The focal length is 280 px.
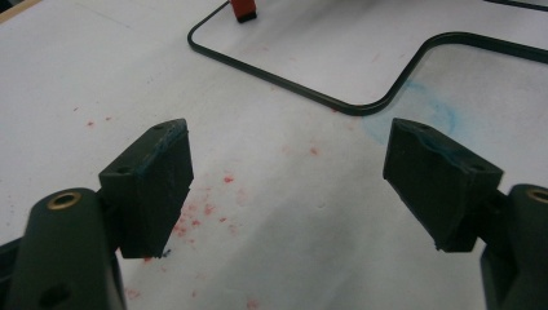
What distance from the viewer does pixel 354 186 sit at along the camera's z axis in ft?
0.425

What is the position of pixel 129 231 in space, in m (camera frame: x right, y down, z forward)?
(-0.040, 0.021, 0.077)

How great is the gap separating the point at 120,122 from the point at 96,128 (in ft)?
0.056

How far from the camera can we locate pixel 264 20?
0.210m

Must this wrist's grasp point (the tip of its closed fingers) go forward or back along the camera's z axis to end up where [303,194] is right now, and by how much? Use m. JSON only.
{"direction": "forward", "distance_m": 0.024}

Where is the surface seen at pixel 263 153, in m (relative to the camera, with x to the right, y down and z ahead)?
(-0.006, -0.001, 0.148)

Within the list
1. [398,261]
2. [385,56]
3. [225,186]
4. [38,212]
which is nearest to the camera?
[38,212]

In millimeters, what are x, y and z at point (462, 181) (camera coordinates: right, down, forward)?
(48, 7, 71)

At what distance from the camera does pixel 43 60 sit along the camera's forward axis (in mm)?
239

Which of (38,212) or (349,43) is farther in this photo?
(349,43)

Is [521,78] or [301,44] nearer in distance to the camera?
[521,78]

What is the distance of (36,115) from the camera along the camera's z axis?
0.198 metres

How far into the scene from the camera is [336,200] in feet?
0.417

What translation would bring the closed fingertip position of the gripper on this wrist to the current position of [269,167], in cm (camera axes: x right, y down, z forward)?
(-0.7, 1.1, 3.5)

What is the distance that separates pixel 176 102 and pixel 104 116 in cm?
5.1

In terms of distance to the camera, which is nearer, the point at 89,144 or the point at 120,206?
the point at 120,206

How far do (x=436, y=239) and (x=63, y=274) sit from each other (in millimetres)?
91

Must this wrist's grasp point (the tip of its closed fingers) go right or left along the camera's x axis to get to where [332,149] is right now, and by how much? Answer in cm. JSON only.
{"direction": "right", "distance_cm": 2.5}

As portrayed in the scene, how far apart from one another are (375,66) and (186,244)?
0.140 m

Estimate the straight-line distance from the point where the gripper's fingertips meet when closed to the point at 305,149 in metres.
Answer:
0.039

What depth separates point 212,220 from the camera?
0.132 metres

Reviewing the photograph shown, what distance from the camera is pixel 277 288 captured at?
0.364 feet

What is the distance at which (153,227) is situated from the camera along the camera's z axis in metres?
0.080

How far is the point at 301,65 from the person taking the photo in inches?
6.87

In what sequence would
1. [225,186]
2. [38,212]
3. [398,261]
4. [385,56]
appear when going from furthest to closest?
[385,56] > [225,186] > [398,261] > [38,212]

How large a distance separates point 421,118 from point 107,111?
19.3 centimetres

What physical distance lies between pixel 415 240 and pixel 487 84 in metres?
0.098
